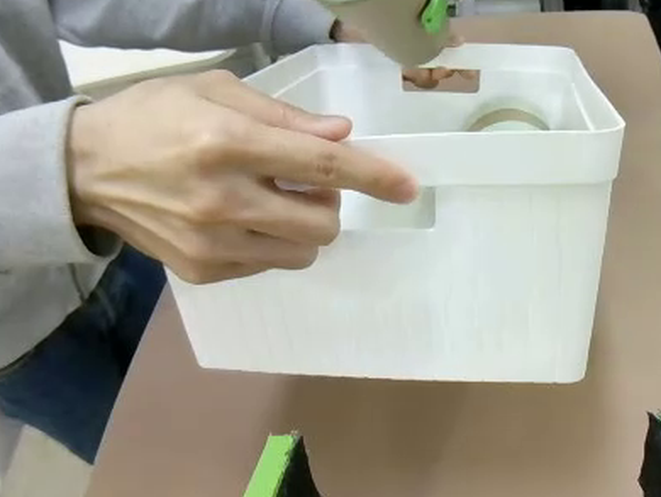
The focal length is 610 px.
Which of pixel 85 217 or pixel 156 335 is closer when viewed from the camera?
pixel 85 217

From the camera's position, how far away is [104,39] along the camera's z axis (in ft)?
2.035

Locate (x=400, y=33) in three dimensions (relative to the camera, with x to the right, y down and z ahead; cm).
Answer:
(4.9, -15.8, 43.2)

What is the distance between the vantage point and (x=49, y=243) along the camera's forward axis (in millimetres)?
274

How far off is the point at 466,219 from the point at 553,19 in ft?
2.474

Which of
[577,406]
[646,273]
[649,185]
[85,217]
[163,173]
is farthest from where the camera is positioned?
[649,185]

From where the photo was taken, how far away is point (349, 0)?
1.227 ft

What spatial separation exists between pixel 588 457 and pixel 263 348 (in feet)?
0.874

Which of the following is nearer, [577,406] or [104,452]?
[577,406]

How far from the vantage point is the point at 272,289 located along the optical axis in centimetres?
35.5

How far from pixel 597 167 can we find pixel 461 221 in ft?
0.241

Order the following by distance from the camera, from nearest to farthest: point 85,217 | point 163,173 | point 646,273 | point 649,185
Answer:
point 163,173 < point 85,217 < point 646,273 < point 649,185

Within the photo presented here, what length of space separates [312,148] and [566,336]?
187 mm

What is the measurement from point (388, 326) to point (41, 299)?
0.495 meters

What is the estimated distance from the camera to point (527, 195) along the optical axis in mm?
290

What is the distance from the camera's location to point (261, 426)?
53.6 centimetres

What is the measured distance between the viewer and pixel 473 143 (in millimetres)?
281

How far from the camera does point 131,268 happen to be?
84.0 centimetres

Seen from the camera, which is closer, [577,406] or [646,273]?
[577,406]

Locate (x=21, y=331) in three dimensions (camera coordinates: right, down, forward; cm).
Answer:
(-36.9, 9.5, 66.4)

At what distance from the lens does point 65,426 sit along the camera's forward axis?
78.2 centimetres

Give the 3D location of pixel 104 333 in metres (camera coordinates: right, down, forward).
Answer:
(-0.306, 0.111, 0.786)

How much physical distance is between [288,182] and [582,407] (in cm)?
34.3
